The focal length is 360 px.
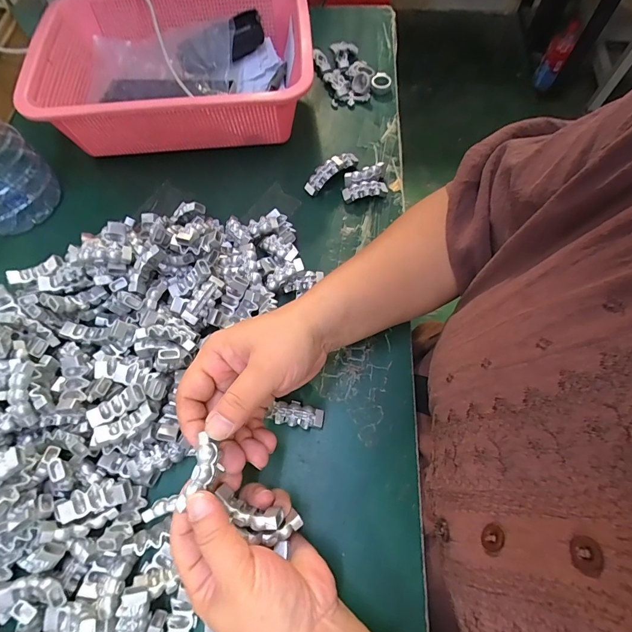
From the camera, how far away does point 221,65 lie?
1.415 feet

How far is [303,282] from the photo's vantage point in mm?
347

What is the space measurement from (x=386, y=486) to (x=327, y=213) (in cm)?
27.8

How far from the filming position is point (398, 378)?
0.324 metres

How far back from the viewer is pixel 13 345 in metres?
0.297

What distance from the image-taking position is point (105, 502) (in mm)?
267

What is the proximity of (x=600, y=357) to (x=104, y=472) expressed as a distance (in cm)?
33.3

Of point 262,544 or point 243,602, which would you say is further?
point 262,544

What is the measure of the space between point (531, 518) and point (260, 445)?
0.161 metres

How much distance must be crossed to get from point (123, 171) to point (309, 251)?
25.3 cm

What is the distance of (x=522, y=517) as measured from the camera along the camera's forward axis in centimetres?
17.9

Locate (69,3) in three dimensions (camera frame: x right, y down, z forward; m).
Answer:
(-0.287, -0.363, 0.439)

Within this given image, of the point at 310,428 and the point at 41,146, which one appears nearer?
the point at 310,428

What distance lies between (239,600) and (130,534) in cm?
11.8

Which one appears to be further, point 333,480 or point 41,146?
point 41,146

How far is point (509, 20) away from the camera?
1.844 meters

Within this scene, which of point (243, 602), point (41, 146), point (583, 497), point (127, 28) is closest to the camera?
point (583, 497)

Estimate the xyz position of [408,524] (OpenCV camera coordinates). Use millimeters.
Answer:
(70, 159, 271)

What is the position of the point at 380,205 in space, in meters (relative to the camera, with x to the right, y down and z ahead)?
(0.071, -0.121, 0.408)

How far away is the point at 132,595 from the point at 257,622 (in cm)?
10.0

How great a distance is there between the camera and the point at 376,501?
28.0cm

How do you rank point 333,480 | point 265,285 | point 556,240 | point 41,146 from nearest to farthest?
1. point 556,240
2. point 333,480
3. point 265,285
4. point 41,146

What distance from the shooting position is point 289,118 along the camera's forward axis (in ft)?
1.324
